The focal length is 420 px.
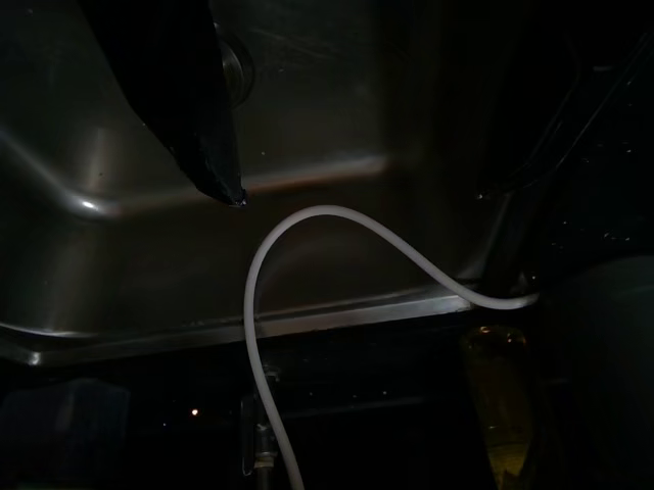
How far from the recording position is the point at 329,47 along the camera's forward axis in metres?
0.328

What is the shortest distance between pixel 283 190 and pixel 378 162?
0.331ft

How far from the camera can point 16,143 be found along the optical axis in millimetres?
372

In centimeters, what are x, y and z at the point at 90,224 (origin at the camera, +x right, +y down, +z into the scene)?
(-24.4, -1.7, 43.1)

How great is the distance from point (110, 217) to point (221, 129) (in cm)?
40.9

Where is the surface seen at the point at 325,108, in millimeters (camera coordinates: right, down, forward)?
(-1, -118, 376)

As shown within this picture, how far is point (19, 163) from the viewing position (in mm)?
379

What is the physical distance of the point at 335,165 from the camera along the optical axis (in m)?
0.423

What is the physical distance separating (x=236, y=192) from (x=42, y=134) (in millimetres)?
366

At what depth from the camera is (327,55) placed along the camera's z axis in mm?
334

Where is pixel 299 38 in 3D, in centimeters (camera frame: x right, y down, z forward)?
(-2.1, -15.6, 32.2)

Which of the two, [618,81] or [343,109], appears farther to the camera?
[343,109]

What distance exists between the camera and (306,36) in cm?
32.1

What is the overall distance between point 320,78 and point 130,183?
0.225 metres

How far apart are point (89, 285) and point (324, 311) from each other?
0.231 meters

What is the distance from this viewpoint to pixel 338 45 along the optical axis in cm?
32.7

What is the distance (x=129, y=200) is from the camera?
441 mm

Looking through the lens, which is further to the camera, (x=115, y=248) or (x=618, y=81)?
(x=115, y=248)

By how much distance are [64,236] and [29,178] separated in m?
0.062

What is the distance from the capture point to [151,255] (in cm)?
42.0
